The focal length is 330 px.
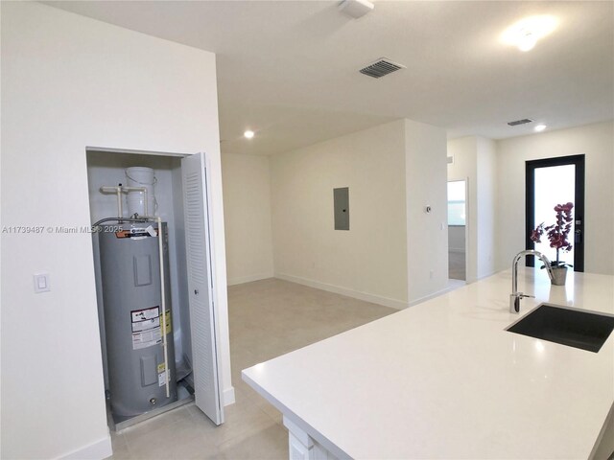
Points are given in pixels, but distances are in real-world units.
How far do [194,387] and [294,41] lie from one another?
109 inches

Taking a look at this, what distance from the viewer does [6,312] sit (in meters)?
1.75

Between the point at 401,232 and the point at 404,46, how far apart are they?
2685 mm

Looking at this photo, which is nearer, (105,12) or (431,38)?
(105,12)

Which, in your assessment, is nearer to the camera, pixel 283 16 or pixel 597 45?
pixel 283 16

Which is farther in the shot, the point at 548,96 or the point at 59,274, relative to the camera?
the point at 548,96

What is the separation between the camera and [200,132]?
240 cm

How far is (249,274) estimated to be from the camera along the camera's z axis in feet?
22.7

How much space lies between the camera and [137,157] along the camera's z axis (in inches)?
116

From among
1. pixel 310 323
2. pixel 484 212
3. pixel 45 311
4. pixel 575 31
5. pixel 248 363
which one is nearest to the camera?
pixel 45 311

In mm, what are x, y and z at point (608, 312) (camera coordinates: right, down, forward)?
(1686, 464, 1820)

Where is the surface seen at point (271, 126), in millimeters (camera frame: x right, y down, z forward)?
(-510, -1477, 4621)

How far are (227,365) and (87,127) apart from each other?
1905 millimetres

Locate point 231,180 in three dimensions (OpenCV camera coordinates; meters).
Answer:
(-1.52, -1.00, 6.58)

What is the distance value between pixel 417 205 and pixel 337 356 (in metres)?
3.79

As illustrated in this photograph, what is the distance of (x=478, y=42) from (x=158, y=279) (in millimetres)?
2993

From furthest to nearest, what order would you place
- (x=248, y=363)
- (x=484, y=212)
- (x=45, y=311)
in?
1. (x=484, y=212)
2. (x=248, y=363)
3. (x=45, y=311)

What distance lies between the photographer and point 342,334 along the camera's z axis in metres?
1.60

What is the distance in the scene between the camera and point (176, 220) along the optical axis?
10.1 feet

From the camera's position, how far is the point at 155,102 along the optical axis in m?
2.20

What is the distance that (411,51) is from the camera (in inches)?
99.3

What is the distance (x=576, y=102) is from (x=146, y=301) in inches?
204

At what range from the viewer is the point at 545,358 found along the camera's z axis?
130 centimetres
